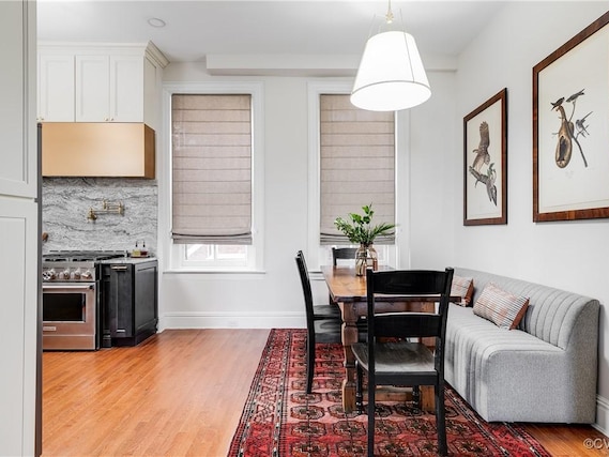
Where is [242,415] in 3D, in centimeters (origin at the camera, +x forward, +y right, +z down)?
(237, -37, 111)

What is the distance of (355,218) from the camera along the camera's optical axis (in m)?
3.25

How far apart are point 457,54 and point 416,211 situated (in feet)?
5.71

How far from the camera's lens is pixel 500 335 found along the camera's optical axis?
2403 millimetres

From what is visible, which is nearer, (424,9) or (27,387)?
(27,387)

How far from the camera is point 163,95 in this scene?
453 centimetres

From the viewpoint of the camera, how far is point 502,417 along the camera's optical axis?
220cm

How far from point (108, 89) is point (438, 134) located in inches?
139

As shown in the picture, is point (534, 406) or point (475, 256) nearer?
point (534, 406)

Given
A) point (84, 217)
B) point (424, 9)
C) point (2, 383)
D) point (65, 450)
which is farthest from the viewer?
point (84, 217)

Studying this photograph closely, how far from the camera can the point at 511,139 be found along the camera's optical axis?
3.23m

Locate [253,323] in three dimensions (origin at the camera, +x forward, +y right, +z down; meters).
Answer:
(4.51, -0.58, 1.07)

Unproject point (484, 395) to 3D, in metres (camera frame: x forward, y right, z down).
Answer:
(2.23, 1.01, 0.94)

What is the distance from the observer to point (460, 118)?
4300mm

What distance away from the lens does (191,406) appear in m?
2.52

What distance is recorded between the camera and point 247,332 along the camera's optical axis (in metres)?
4.37

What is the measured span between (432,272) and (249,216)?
117 inches

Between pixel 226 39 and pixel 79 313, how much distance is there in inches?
118

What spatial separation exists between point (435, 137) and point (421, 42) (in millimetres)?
1010

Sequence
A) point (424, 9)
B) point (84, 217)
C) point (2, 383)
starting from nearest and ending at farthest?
point (2, 383), point (424, 9), point (84, 217)

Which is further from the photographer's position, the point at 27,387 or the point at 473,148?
the point at 473,148

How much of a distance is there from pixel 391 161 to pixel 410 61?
2109mm

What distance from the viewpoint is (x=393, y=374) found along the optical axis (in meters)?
1.89
